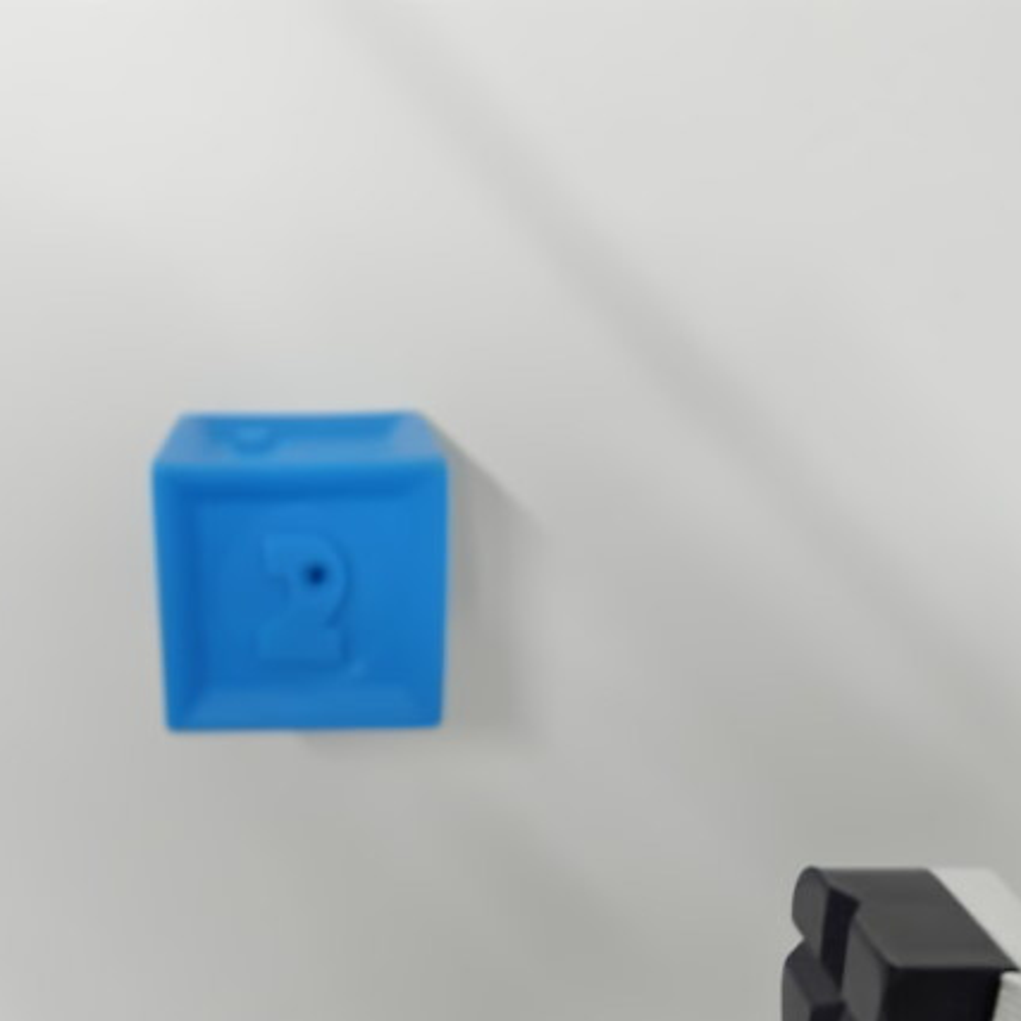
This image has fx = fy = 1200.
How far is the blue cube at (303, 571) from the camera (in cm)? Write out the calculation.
Actual size ≈ 5.2 cm
Edges: (157, 573), (443, 570)
Size in the image = sqrt((443 - 157)^2 + (573 - 570)^2) = 286 px
Depth = focal length * actual size / size in the image = 1200 * 5.2 / 286 = 21.8 cm
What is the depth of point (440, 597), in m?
0.221
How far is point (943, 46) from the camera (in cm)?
24.0
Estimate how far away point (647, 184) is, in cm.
24.7
